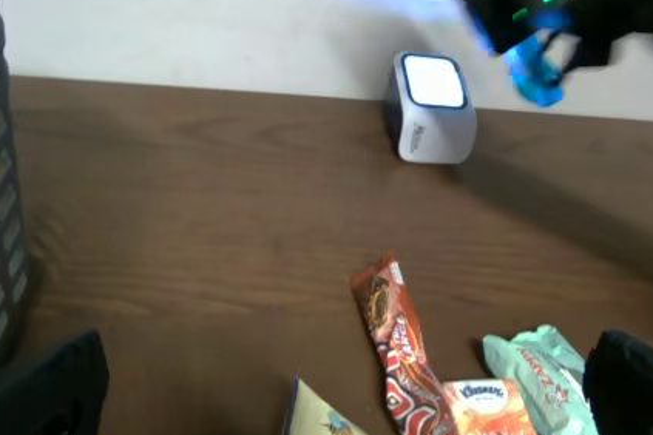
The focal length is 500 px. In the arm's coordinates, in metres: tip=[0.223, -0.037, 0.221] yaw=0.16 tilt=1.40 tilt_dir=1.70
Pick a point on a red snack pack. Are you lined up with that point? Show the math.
Red snack pack: at (420, 411)
Going straight down, the gripper lands: below the picture
Gap right in the picture ≈ 0.083 m
Gap up in the picture ≈ 0.109 m
Picture right, in the arm's axes = (cos(yaw), sin(yaw)) = (cos(0.16), sin(0.16)) = (0.987, 0.159)
Picture up, in the arm's axes = (-sin(yaw), cos(yaw)) = (-0.159, 0.987)
Move = gap right × picture right + gap up × picture up = 0.083 × (0.987, 0.159) + 0.109 × (-0.159, 0.987) = (0.065, 0.121) m
Goal = tip + move = (0.223, -0.037) + (0.065, 0.121) = (0.288, 0.084) m
Distance to move = √(0.065² + 0.121²) = 0.137 m
Lined up (within 0.02 m)? 0.137 ≥ 0.02, so no
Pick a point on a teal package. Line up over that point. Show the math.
Teal package: at (533, 358)
Going straight down, the gripper lands: below the picture
Gap right in the picture ≈ 0.165 m
Gap up in the picture ≈ 0.149 m
Picture right, in the arm's axes = (cos(yaw), sin(yaw)) = (cos(0.16), sin(0.16)) = (0.987, 0.159)
Picture up, in the arm's axes = (-sin(yaw), cos(yaw)) = (-0.159, 0.987)
Move = gap right × picture right + gap up × picture up = 0.165 × (0.987, 0.159) + 0.149 × (-0.159, 0.987) = (0.139, 0.173) m
Goal = tip + move = (0.223, -0.037) + (0.139, 0.173) = (0.362, 0.136) m
Distance to move = √(0.139² + 0.173²) = 0.222 m
Already lined up (within 0.02 m)? 0.222 ≥ 0.02, so no
